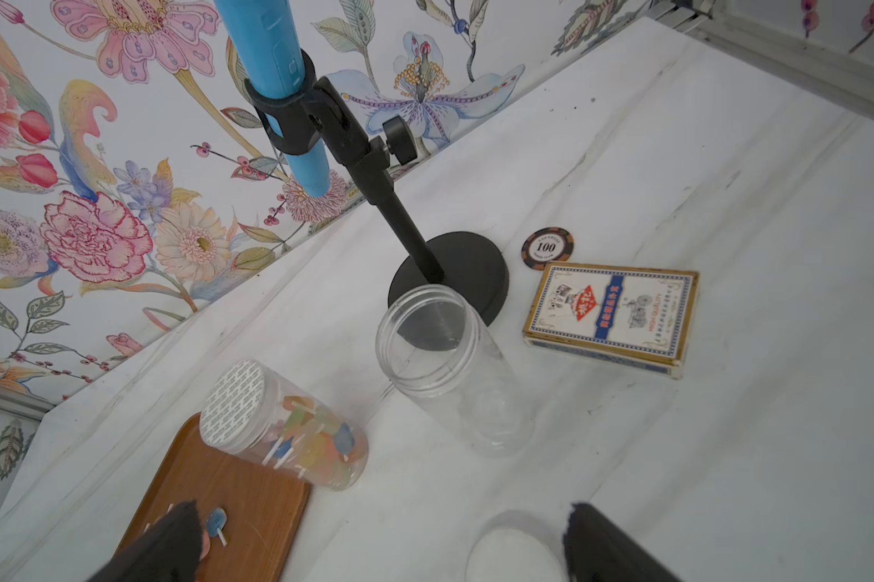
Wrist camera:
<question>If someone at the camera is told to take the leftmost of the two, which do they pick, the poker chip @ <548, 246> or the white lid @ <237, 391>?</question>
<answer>the white lid</answer>
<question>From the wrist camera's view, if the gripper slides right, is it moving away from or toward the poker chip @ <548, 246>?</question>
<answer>toward</answer>
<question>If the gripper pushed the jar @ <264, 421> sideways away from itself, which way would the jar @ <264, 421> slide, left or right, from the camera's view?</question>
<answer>left</answer>
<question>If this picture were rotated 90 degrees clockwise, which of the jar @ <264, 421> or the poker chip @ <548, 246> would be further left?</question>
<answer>the jar</answer>
